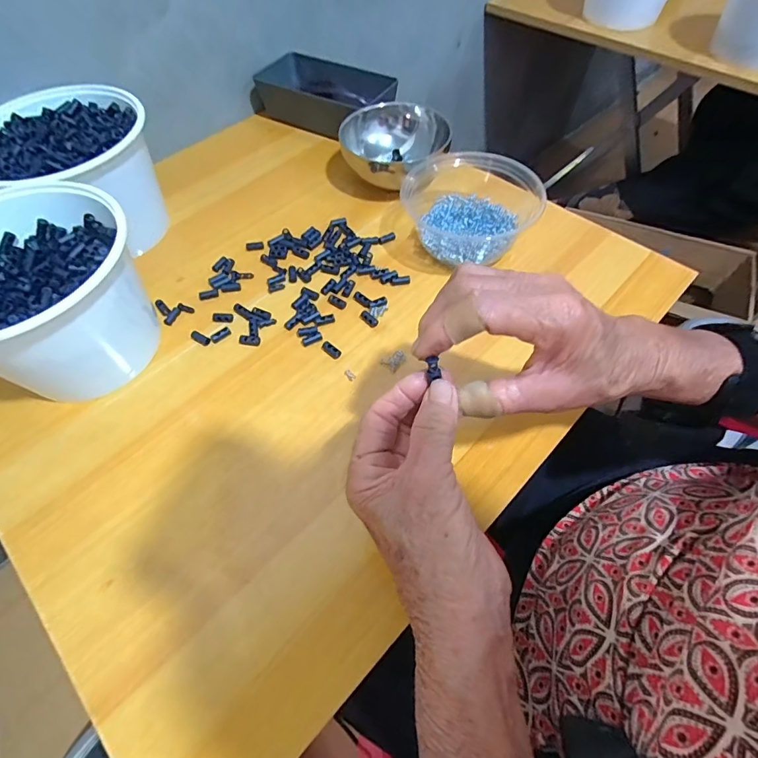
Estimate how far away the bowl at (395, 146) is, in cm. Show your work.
Opposite edges: (338, 140), (451, 140)
Actual span ≈ 13.6 cm
Span in the image = 451 - 338 = 113 px
Focal length ≈ 430 px
Distance from the camera = focal length * actual span / span in the image = 430 * 13.6 / 113 = 51.8 cm
